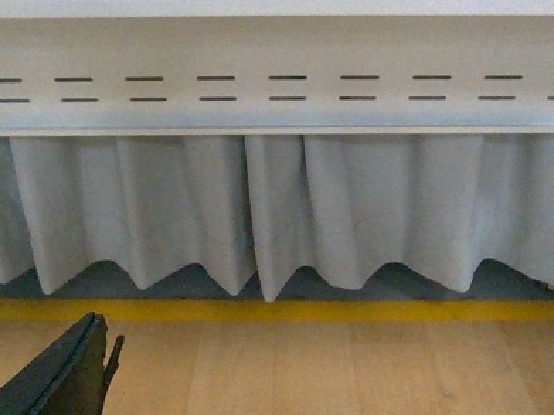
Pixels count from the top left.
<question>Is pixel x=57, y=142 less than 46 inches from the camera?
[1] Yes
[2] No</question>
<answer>1</answer>
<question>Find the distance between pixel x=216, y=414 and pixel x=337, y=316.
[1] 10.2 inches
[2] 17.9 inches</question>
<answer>1</answer>
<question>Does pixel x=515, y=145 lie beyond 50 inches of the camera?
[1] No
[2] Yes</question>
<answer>1</answer>
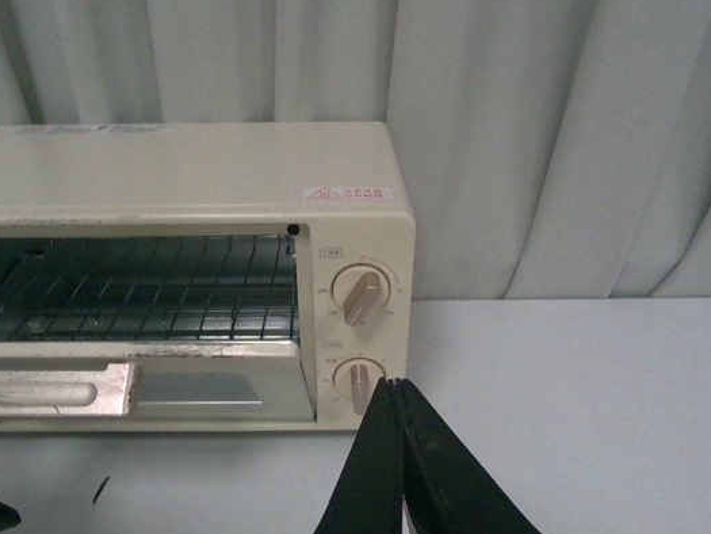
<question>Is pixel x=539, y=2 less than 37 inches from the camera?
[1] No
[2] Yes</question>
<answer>2</answer>
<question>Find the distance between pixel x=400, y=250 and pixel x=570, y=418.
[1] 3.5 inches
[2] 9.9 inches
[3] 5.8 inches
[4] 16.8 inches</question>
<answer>2</answer>
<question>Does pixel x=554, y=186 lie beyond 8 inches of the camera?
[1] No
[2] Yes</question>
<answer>2</answer>
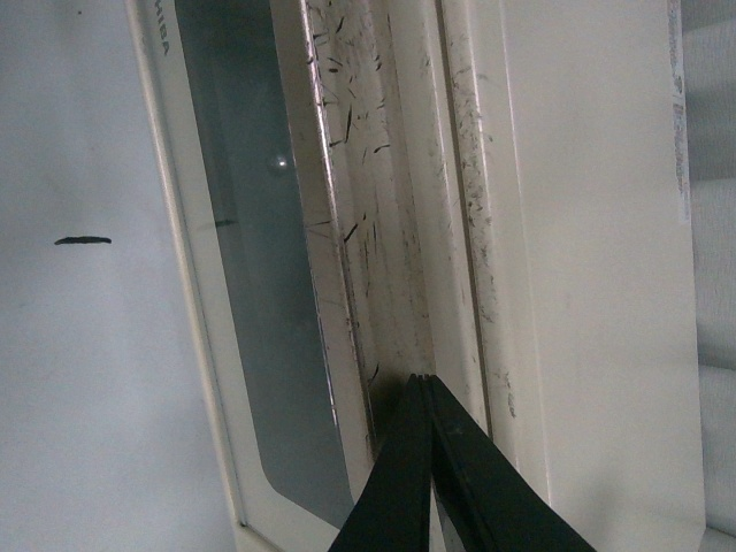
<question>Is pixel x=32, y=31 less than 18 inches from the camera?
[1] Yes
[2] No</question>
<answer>1</answer>
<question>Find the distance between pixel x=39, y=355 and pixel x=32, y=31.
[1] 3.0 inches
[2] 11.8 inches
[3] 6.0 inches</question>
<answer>3</answer>
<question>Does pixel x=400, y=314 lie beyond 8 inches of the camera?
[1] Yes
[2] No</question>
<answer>2</answer>
